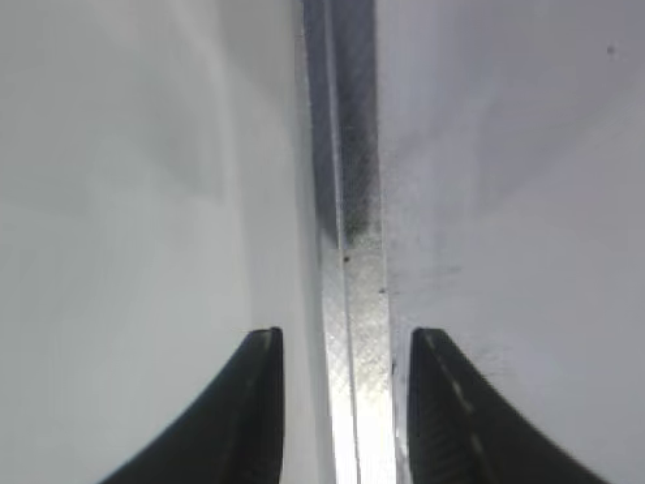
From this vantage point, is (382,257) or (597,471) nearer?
(382,257)

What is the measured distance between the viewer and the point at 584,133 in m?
0.152

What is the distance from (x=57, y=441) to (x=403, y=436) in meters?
0.086

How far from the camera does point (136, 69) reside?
0.134m

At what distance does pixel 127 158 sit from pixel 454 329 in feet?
0.294

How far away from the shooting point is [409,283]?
0.158m

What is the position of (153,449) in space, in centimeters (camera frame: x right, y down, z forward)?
(-2.1, 2.5, 8.0)

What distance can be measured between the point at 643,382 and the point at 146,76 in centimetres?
15.2

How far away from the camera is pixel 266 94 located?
5.50 inches

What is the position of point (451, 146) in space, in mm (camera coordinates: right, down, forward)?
(30, -22, 148)

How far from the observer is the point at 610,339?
6.80 inches

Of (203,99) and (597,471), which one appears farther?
(597,471)

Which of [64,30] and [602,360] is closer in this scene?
[64,30]

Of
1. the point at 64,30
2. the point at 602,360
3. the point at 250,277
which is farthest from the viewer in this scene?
the point at 602,360

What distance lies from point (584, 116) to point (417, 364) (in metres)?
0.080

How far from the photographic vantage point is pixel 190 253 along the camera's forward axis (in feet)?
0.491

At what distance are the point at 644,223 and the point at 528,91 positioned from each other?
0.158ft

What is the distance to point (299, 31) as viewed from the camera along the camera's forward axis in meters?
0.136

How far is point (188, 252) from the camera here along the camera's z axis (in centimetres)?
14.9

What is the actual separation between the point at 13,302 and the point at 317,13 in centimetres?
9.3

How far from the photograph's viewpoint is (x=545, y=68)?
14.5 cm

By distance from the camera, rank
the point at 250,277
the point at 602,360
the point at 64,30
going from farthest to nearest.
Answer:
the point at 602,360
the point at 250,277
the point at 64,30

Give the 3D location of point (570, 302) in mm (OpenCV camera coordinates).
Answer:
(64, 15, 167)
